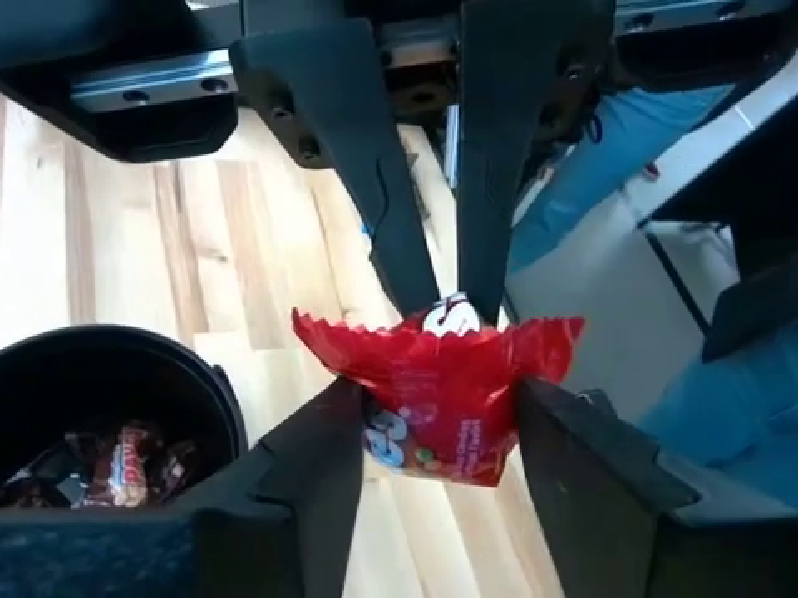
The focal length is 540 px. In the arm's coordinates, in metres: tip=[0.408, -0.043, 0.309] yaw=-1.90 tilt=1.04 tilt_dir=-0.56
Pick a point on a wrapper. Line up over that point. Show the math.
Wrapper: at (439, 366)
Where the gripper would land: (443, 398)
Offset right in the picture ≈ -0.007 m
Offset up in the picture ≈ -0.001 m
Picture right, in the arm's axes = (cos(yaw), sin(yaw)) = (cos(-1.90), sin(-1.90)) = (-0.323, -0.946)
Picture up, in the arm's axes = (-sin(yaw), cos(yaw)) = (0.946, -0.323)
Move = offset right · picture right + offset up · picture up = -0.007 · (-0.323, -0.946) + (-0.001) · (0.946, -0.323) = (0.001, 0.007) m
Target = tip + move = (0.408, -0.043) + (0.001, 0.007) = (0.409, -0.036) m
Distance to move = √(0.001² + 0.007²) = 0.007 m
Lined up before moving (within 0.02 m)? 0.007 < 0.02, so yes
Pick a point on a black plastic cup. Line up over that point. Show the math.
Black plastic cup: at (80, 374)
Where the gripper would land: (443, 398)
Offset right in the picture ≈ -0.118 m
Offset up in the picture ≈ 0.103 m
Picture right, in the arm's axes = (cos(yaw), sin(yaw)) = (cos(-1.90), sin(-1.90)) = (-0.323, -0.946)
Picture up, in the arm's axes = (-sin(yaw), cos(yaw)) = (0.946, -0.323)
Move = offset right · picture right + offset up · picture up = -0.118 · (-0.323, -0.946) + 0.103 · (0.946, -0.323) = (0.136, 0.078) m
Target = tip + move = (0.408, -0.043) + (0.136, 0.078) = (0.544, 0.035) m
Distance to move = √(0.136² + 0.078²) = 0.157 m
Lined up before moving (within 0.02 m)? 0.157 ≥ 0.02, so no
